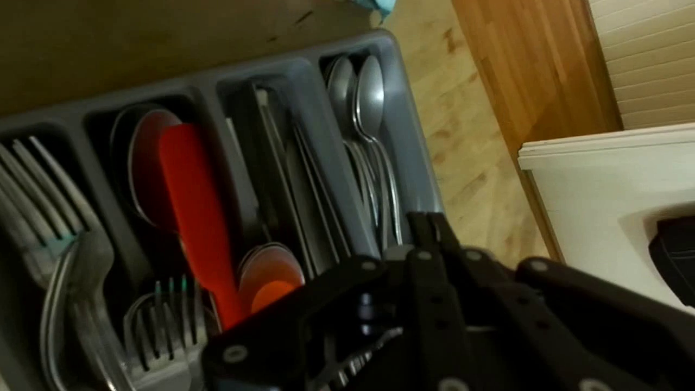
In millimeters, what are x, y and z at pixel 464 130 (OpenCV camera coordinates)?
(106, -62, 372)

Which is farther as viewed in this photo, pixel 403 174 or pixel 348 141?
pixel 403 174

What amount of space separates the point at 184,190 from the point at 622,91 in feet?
8.658

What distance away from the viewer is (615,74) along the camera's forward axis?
219.5cm

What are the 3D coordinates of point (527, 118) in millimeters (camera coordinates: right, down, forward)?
(802, -356, 1805)

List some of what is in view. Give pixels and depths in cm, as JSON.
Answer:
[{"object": "cutlery tray", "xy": [412, 146], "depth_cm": 28.4}]

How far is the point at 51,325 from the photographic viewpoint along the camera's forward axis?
0.586ft

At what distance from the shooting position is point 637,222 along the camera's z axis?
158.6 centimetres

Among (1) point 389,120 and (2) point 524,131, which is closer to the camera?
(1) point 389,120

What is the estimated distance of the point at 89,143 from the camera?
19.2cm

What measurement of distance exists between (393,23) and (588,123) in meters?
2.182

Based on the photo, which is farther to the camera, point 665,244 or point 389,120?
point 665,244

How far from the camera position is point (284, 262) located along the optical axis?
22.6 cm

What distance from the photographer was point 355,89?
267mm

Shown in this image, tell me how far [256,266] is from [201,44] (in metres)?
0.139

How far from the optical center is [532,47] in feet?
5.978

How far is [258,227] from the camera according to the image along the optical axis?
23.5 centimetres

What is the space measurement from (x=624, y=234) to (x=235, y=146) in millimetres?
1885
